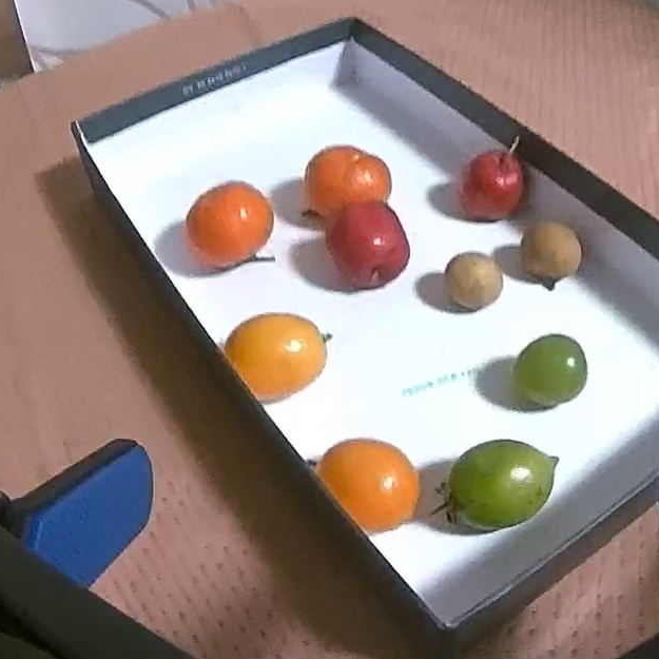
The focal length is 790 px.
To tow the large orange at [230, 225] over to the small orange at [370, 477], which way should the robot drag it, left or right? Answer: right
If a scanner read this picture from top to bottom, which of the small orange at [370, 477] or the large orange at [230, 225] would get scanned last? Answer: the small orange
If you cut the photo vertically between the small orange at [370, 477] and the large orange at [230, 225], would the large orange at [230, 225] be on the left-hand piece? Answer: yes
